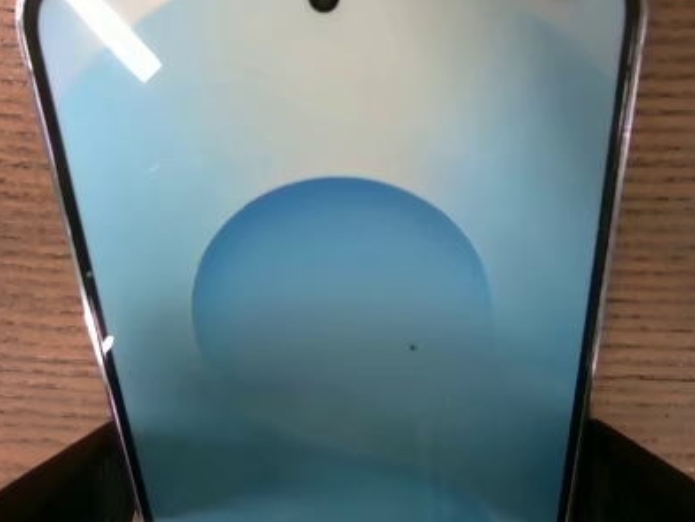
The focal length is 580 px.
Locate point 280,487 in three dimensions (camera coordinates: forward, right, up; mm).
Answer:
(88, -10, -34)

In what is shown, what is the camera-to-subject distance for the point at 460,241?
0.238 ft

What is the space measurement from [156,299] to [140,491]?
0.033 m

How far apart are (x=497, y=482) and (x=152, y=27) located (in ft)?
0.257

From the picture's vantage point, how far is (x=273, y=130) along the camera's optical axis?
6.8cm

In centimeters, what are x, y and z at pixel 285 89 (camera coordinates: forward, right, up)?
(6.6, -0.7, 2.0)

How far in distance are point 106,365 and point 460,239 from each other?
0.051 meters

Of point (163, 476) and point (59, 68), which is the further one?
point (163, 476)

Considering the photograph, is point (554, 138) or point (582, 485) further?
point (582, 485)

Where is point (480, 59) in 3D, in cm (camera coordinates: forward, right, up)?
(6.4, 1.5, 2.3)

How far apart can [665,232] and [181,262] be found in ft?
0.223

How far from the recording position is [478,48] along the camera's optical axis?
0.210ft

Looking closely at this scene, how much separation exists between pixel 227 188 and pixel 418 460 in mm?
49

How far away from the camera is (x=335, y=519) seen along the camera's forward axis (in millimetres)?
90

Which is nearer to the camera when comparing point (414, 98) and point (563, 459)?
point (414, 98)

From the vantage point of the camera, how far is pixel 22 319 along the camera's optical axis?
0.091 meters

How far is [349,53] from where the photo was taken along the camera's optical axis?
6.4 centimetres

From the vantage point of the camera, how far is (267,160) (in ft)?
0.226

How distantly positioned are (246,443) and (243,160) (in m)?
0.042

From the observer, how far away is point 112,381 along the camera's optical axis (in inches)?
3.20

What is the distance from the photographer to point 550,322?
0.253 ft
